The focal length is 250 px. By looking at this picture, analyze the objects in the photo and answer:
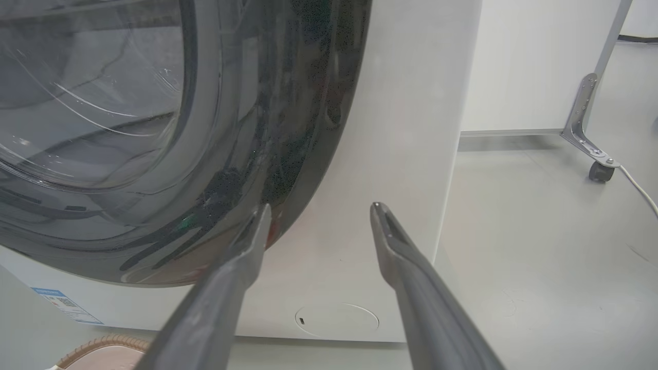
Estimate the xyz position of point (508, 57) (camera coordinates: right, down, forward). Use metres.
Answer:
(0.462, -0.377, 0.626)

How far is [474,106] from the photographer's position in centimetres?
71.4

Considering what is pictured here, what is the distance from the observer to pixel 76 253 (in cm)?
23.7

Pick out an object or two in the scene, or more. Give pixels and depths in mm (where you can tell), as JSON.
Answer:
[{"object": "washing machine", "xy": [400, 129], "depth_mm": 179}, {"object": "caster leg", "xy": [580, 129], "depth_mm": 699}, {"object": "white cable", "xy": [639, 188]}]

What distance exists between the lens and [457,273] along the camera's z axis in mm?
471

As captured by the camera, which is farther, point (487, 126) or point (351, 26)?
point (487, 126)

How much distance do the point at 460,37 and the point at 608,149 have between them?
0.988 meters

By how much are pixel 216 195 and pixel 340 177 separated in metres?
0.096

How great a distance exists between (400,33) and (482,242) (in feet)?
1.653

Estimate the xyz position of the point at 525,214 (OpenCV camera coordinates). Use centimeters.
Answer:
(45.3, 2.4, 56.9)

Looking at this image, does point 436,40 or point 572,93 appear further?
point 572,93

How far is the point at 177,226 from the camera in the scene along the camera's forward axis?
210mm

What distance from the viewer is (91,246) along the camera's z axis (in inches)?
9.15

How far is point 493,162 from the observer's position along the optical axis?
76.5 cm

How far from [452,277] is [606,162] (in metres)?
0.541

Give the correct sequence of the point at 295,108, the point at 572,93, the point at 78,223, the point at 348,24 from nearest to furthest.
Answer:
1. the point at 348,24
2. the point at 295,108
3. the point at 78,223
4. the point at 572,93

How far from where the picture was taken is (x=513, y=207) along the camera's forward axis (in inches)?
23.41

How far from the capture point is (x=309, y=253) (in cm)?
26.7
